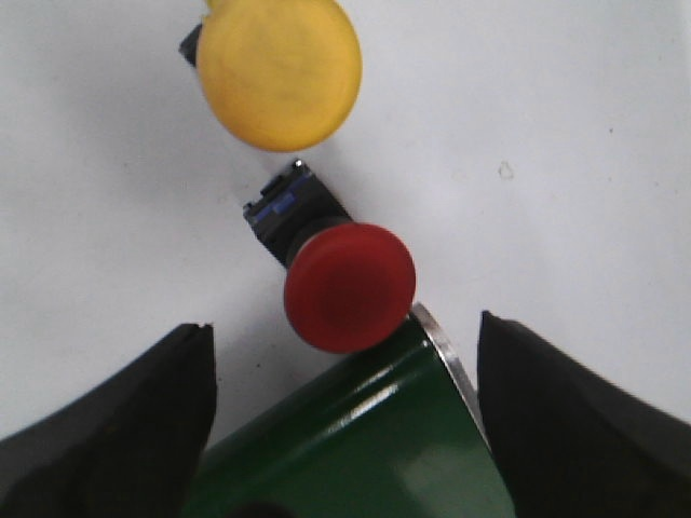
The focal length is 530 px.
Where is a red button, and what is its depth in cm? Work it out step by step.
Pixel: (349, 291)
Opposite edges: (285, 288), (415, 288)
Size in pixels = 415 - 285 = 130 px
Physical size ≈ 3.7 cm
Depth = focal length × physical size / size in pixels = 530 × 3.7 / 130 = 15.1 cm
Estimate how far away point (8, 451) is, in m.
0.068
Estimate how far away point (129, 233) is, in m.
0.196
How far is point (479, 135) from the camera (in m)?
0.227
